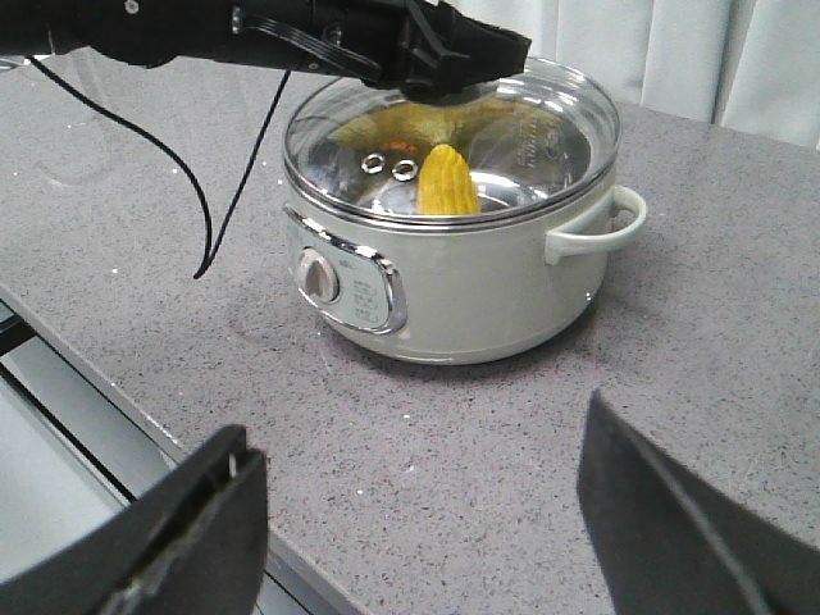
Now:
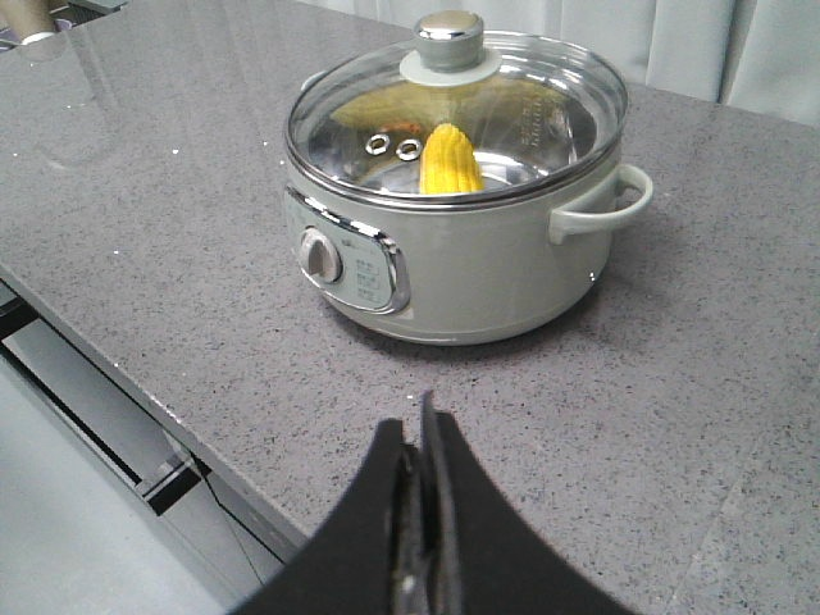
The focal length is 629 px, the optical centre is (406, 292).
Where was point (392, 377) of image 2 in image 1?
[389, 396]
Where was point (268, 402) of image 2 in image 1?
[264, 423]
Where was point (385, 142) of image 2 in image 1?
[380, 162]
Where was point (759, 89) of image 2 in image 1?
[751, 110]
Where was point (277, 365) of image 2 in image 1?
[274, 385]
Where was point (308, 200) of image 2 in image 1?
[305, 221]
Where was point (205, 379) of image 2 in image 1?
[202, 399]
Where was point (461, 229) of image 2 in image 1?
[458, 250]
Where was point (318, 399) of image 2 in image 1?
[315, 418]
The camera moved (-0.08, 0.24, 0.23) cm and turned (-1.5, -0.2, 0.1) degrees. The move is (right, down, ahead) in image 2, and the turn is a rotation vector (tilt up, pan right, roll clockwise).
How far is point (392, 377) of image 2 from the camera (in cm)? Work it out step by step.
Match in image 1: (389, 396)
Lens distortion: small
Without the rotation = (389, 396) rotated by (1.5, 0.2, -0.1) degrees = (391, 379)
Parallax in y = 379 - 377 = 2 px, too small to triangulate
Depth by eye: about 44.8 cm
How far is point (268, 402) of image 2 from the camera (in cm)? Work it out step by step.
Match in image 1: (264, 423)
Lens distortion: small
Without the rotation = (264, 423) rotated by (1.5, 0.2, -0.1) degrees = (267, 406)
Parallax in y = 406 - 402 = 4 px, too small to triangulate
Depth by eye: about 44.1 cm
